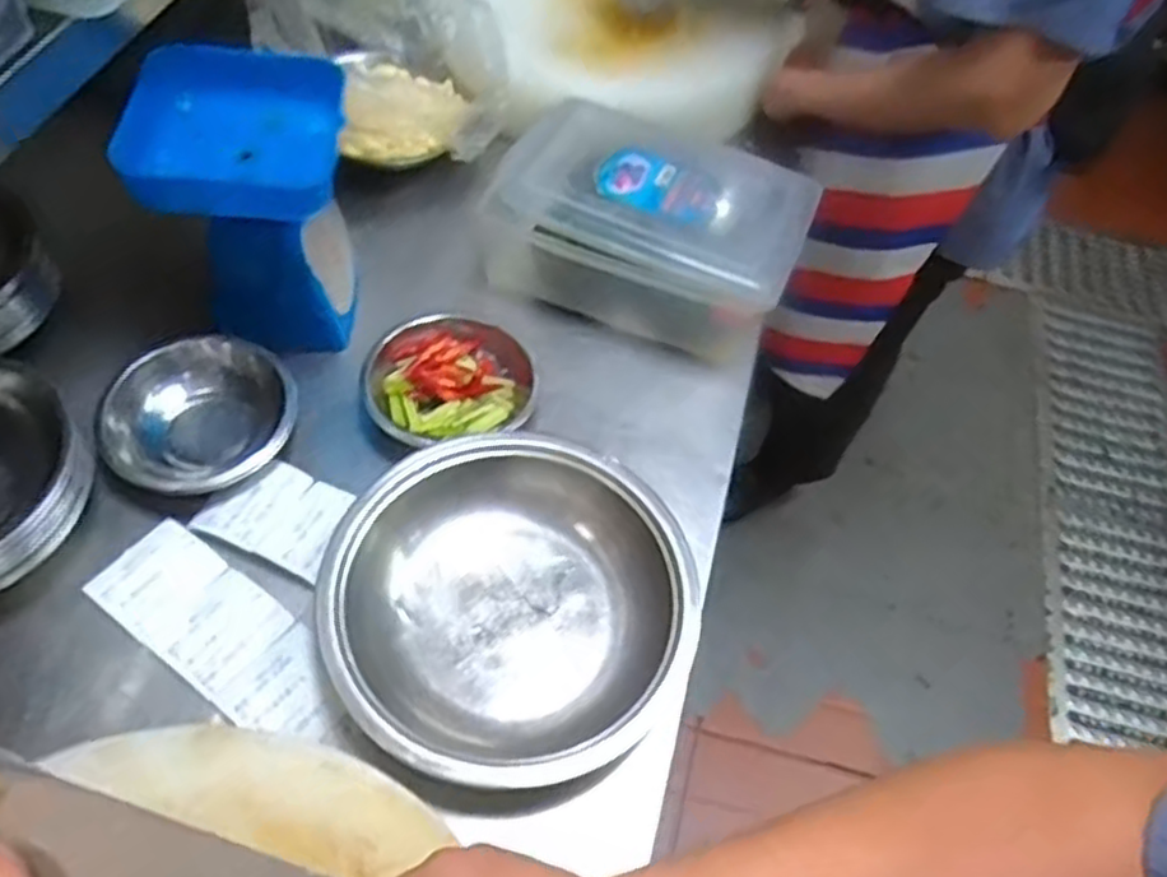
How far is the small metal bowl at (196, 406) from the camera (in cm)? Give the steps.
Endpoints: (96, 414), (297, 414)
Actual size: about 16.3 cm
Size in pixels = 297 - 96 = 201 px
Focal length: about 880 px
Depth = focal length * actual size / size in pixels = 880 * 16.3 / 201 = 71.4 cm
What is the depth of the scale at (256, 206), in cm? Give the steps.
Endpoints: (237, 47), (239, 337)
Actual size: about 24.4 cm
Size in pixels = sqrt((239 - 237)^2 + (337 - 47)^2) = 290 px
Depth = focal length * actual size / size in pixels = 880 * 24.4 / 290 = 74.0 cm
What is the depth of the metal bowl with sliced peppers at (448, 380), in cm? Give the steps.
Endpoints: (361, 380), (536, 380)
Actual size: about 15.3 cm
Size in pixels = 536 - 361 = 175 px
Depth = focal length * actual size / size in pixels = 880 * 15.3 / 175 = 76.9 cm
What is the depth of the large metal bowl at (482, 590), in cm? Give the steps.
Endpoints: (314, 610), (699, 610)
Actual size: about 28.5 cm
Size in pixels = 699 - 314 = 385 px
Depth = focal length * actual size / size in pixels = 880 * 28.5 / 385 = 65.1 cm
